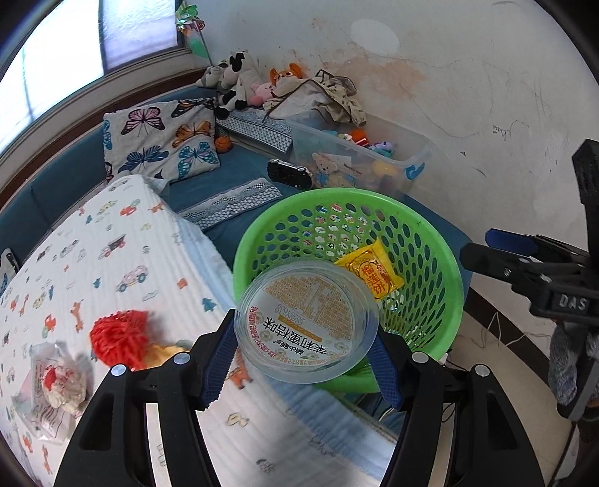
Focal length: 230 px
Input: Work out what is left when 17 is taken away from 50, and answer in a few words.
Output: 33 is left
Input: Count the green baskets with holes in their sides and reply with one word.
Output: One
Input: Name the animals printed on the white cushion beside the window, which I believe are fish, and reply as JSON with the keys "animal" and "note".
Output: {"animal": "butterflies", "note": "The cushion is printed with butterflies, not fish."}
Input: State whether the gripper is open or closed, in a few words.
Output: Open, around a plastic tub
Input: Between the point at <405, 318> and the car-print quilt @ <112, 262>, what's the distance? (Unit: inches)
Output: approximately 17.5 in
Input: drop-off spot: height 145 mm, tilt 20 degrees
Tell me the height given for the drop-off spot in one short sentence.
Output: The drop-off spot's height is 145 mm.
